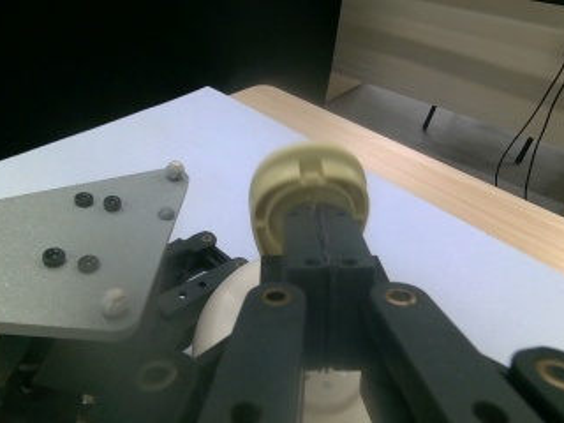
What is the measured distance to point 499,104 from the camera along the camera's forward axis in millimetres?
1249

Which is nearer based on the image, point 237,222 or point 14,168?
point 237,222

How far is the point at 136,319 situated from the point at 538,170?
1.75m

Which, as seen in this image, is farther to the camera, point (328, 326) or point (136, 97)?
point (136, 97)

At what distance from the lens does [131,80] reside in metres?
0.76

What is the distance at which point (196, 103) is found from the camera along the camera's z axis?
0.49 m

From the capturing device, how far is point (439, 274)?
0.28 metres

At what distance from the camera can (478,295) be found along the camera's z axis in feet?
0.89

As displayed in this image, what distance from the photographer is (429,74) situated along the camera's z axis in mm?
1361

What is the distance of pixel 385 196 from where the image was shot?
0.35m

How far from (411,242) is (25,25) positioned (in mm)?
654

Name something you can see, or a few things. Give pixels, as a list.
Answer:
- round pale-yellow lid (309,189)

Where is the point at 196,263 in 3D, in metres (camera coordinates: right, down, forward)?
(-0.040, 0.024, 0.178)

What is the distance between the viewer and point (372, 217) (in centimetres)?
33.1

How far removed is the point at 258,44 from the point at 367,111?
0.96 meters

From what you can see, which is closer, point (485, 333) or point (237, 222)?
point (485, 333)

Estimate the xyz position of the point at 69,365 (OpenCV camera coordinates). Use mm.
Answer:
(-49, 36, 88)

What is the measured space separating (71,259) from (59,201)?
0.069 ft
